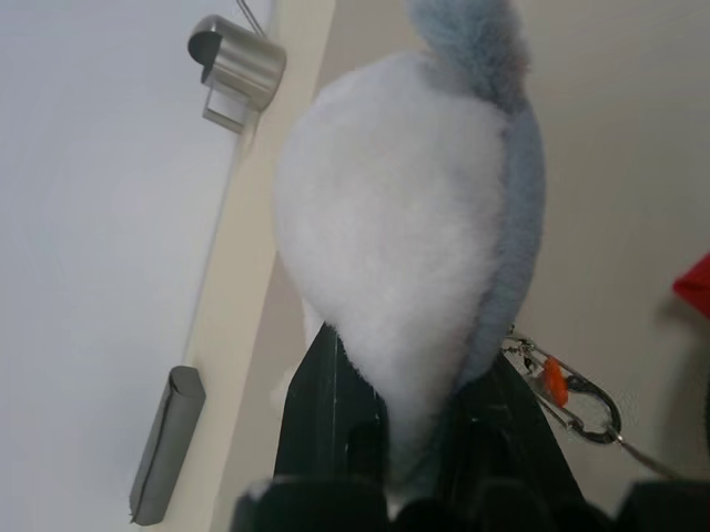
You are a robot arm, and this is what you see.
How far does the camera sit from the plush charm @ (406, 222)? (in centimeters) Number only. 6.3
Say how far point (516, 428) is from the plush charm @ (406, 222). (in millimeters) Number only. 32
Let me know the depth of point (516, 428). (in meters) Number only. 0.059
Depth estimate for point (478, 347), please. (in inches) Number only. 2.5
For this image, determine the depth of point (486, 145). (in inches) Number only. 2.4
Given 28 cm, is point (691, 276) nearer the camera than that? Yes.
